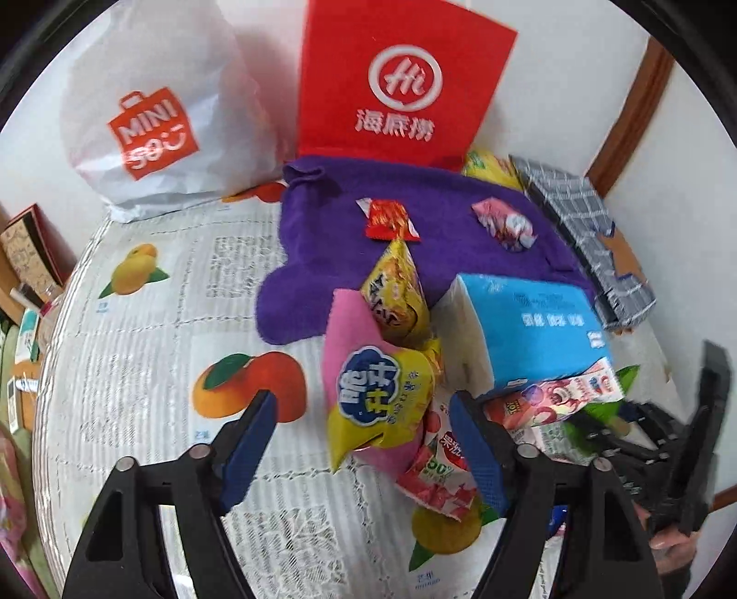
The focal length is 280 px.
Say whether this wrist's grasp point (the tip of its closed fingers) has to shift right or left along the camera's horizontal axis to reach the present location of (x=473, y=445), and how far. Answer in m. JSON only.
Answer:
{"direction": "right", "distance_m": 0.038}

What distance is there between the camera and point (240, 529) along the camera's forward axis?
5.01 inches

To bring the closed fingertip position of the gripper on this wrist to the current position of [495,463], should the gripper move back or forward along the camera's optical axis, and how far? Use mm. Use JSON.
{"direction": "back", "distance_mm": 62}

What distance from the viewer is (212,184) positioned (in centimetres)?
26.0

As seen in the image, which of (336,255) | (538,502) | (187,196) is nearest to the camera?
(538,502)

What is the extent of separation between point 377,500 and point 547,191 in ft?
1.51

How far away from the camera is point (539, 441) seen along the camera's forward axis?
0.19m

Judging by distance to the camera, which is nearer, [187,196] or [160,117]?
[160,117]

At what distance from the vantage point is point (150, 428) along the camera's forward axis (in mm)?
147

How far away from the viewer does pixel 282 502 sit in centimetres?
14.4

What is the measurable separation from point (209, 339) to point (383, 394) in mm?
141

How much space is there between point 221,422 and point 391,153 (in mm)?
343

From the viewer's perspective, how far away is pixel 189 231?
24.8cm

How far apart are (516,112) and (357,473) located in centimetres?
58.9

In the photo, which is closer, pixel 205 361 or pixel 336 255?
pixel 205 361

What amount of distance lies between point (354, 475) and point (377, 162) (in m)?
0.34

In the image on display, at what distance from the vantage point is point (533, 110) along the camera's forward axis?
0.35 meters

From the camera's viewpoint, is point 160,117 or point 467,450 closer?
point 467,450

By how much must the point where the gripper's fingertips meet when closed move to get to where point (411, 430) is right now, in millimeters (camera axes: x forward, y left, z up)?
(4, -24, -21)

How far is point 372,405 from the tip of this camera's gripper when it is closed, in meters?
0.008

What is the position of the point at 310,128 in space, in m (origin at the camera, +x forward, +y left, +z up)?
(0.270, 0.061, 0.223)

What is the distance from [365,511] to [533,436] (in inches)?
5.31

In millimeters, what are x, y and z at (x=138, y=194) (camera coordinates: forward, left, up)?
(221, 254, 143)

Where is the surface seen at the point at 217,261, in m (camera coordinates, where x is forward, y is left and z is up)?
(0.233, 0.135, 0.054)

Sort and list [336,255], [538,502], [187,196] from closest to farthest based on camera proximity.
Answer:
[538,502]
[336,255]
[187,196]

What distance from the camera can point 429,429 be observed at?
0.15 m

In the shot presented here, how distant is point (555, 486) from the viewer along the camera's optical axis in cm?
5.3
